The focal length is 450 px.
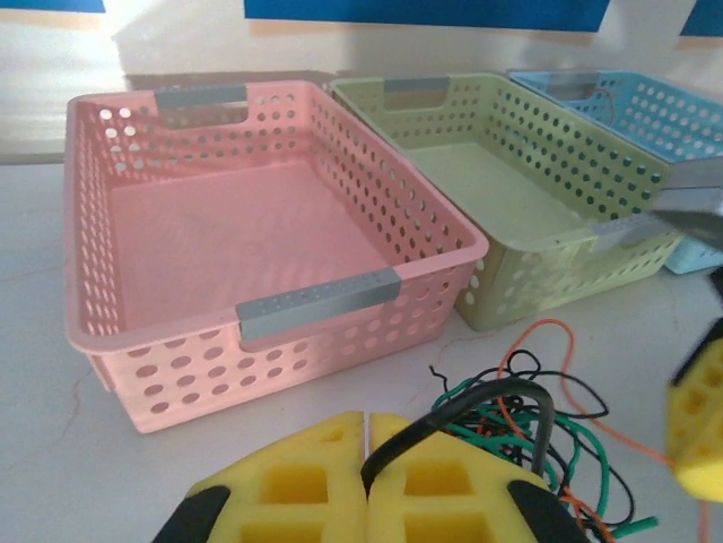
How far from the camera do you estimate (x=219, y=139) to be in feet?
1.387

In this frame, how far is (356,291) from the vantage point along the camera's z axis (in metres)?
0.209

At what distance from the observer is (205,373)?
21.5 cm

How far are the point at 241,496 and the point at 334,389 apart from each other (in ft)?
0.673

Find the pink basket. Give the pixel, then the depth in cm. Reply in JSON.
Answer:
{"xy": [226, 226], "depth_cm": 37.2}

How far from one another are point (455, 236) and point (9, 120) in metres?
0.457

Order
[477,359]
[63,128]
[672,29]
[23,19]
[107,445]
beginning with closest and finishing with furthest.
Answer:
[107,445]
[477,359]
[23,19]
[63,128]
[672,29]

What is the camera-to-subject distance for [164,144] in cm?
40.2

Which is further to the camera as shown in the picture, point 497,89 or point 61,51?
point 497,89

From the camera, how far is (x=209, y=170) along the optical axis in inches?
17.06

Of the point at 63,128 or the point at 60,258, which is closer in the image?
the point at 60,258

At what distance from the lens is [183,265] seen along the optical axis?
331mm

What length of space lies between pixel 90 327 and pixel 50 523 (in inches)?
3.58

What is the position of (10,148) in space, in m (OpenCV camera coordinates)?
(-0.362, -0.126, 0.453)

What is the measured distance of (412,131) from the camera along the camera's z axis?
1.651 feet

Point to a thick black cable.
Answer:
[489,388]

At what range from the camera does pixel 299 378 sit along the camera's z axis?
0.841 ft

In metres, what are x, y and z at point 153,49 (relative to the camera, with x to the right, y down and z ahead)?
(-0.204, -0.216, 0.429)

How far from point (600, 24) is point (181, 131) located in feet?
1.639
